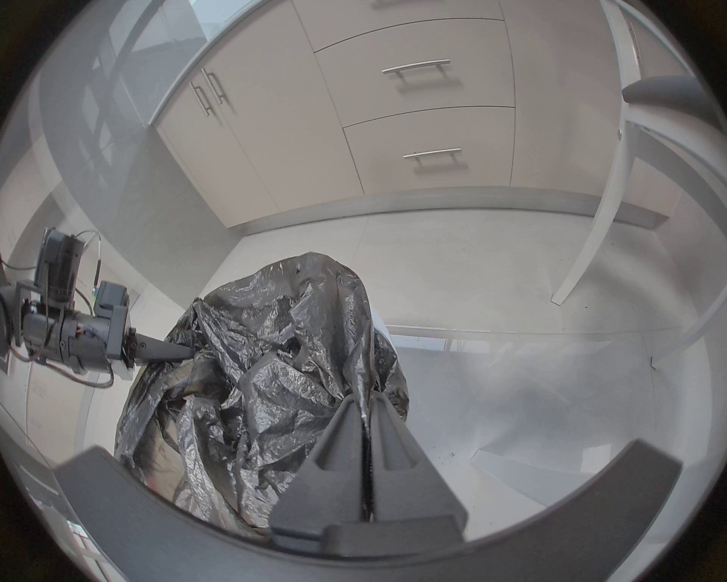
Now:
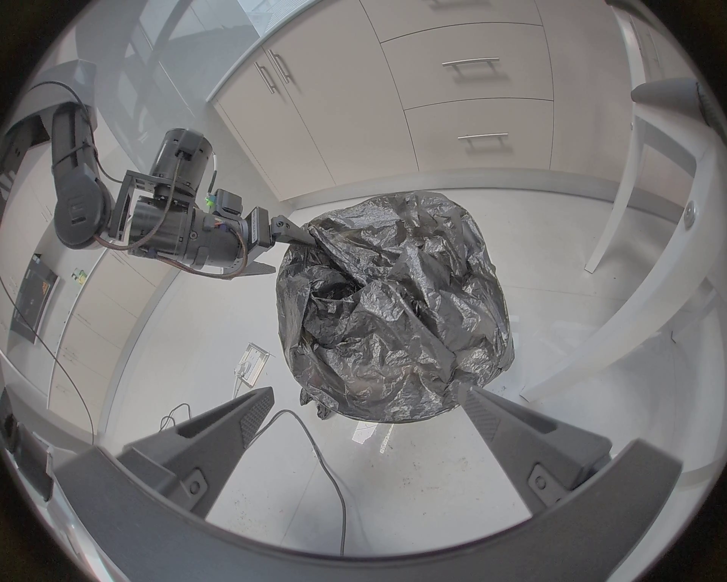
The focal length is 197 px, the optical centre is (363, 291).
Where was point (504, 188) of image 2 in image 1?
[459, 208]
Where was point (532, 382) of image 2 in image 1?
[485, 445]
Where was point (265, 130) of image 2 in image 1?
[205, 154]
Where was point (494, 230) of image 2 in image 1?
[446, 261]
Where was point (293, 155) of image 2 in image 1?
[234, 180]
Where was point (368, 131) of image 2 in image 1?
[307, 153]
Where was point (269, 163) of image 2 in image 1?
[212, 189]
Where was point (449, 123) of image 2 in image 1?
[394, 140]
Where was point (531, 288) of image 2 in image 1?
[487, 332]
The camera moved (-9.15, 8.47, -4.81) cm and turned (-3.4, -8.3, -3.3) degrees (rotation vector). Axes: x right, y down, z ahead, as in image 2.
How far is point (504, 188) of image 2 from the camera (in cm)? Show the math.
Same point in image 1: (459, 208)
Lens distortion: too large to triangulate
Depth by eye ≈ 59.3 cm
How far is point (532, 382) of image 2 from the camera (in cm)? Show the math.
Same point in image 1: (485, 445)
Lens distortion: too large to triangulate
Depth by eye ≈ 26.8 cm
